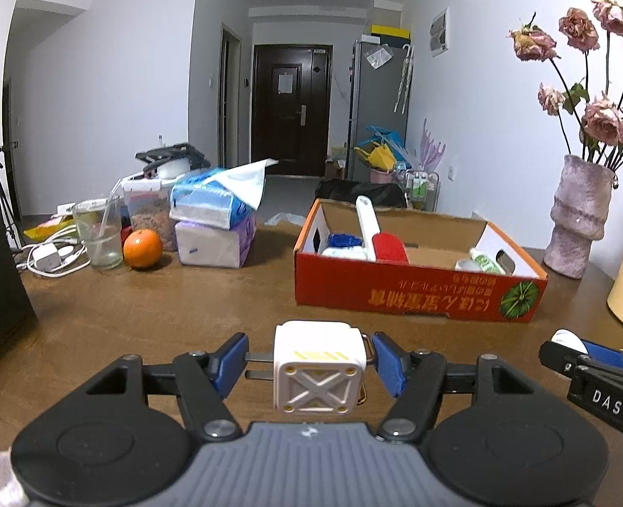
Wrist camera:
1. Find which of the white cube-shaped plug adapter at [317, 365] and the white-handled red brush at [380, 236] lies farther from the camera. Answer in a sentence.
When the white cube-shaped plug adapter at [317, 365] and the white-handled red brush at [380, 236] are compared by camera distance, the farther is the white-handled red brush.
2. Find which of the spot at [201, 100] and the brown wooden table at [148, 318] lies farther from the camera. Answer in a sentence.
When the spot at [201, 100] and the brown wooden table at [148, 318] are compared by camera distance, the farther is the spot at [201, 100].
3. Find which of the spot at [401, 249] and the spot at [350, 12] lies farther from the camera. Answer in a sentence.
When the spot at [401, 249] and the spot at [350, 12] are compared by camera distance, the farther is the spot at [350, 12].
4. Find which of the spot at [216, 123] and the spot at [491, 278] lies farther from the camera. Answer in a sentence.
When the spot at [216, 123] and the spot at [491, 278] are compared by camera distance, the farther is the spot at [216, 123].
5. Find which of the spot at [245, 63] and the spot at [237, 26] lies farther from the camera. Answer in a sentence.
When the spot at [245, 63] and the spot at [237, 26] are compared by camera distance, the farther is the spot at [245, 63].
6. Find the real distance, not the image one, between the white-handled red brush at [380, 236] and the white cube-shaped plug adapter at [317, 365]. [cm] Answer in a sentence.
The white-handled red brush at [380, 236] and the white cube-shaped plug adapter at [317, 365] are 33 cm apart.
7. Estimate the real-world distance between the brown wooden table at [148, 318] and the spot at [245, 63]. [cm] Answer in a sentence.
The vector from the brown wooden table at [148, 318] to the spot at [245, 63] has a length of 440 cm.
